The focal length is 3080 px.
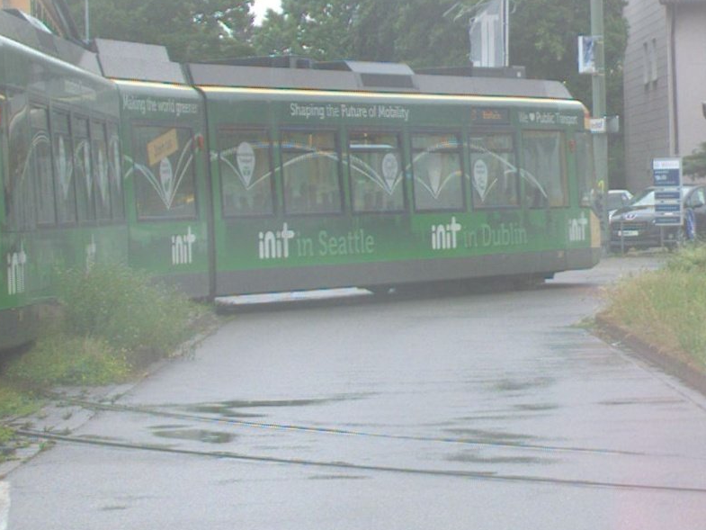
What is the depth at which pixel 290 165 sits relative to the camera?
41.4 meters

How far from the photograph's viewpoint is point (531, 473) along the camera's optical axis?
52.9ft

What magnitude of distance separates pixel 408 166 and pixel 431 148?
0.72 m

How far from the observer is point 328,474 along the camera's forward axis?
54.4 ft

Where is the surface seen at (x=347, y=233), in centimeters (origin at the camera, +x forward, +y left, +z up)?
(4258, 8, 43)

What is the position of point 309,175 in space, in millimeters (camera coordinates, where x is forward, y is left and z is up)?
(41670, 579, 1193)

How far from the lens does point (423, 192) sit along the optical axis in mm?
44417

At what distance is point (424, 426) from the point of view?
19694mm

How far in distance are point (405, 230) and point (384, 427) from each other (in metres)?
24.1

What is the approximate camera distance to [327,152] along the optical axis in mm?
42024

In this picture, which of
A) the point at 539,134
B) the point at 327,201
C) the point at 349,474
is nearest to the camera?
the point at 349,474

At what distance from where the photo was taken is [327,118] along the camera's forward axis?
42.2 m

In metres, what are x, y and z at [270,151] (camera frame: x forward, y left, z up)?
(40.82, 1.10, 1.48)

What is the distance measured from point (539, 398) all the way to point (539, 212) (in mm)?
25228

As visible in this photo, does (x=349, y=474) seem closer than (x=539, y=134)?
Yes

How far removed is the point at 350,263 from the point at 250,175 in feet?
8.72

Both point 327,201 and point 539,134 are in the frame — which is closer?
point 327,201

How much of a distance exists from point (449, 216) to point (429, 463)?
27906 mm

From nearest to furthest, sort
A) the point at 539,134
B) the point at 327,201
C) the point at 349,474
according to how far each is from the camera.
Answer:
1. the point at 349,474
2. the point at 327,201
3. the point at 539,134

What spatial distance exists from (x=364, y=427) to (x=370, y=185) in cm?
2326

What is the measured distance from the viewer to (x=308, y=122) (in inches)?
1642

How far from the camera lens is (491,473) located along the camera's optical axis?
15.9 metres
